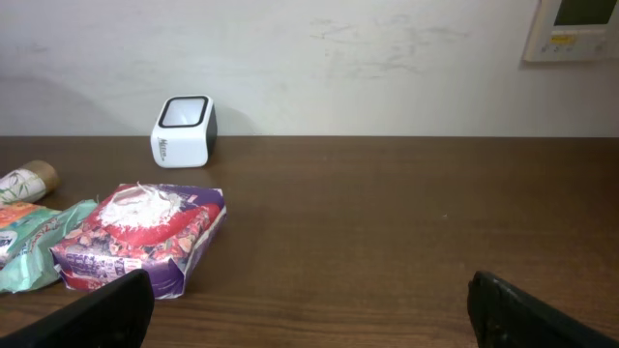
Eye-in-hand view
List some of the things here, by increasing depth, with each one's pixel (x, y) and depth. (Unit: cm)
1. light green plastic packet: [33, 268], 28.1 cm
2. purple red food package: [162, 230], 29.4 cm
3. cylindrical container: [31, 182], 42.4 cm
4. white cube device: [185, 132], 50.2 cm
5. white wall control panel: [561, 30], 50.7 cm

